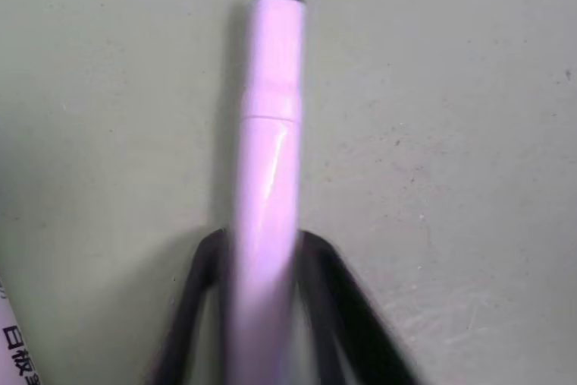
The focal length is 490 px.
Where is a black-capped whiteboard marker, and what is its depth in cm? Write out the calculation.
Location: (266, 217)
Endpoints: (231, 235), (296, 238)
Span in pixels = sqrt((296 - 231)**2 + (238 - 235)**2) = 65 px
True span ~ 1.6 cm
Depth = focal length * true span / span in pixels = 490 * 1.6 / 65 = 12.1 cm
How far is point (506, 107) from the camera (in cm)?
13.7
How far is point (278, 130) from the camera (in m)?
0.118
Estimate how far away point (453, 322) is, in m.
0.134
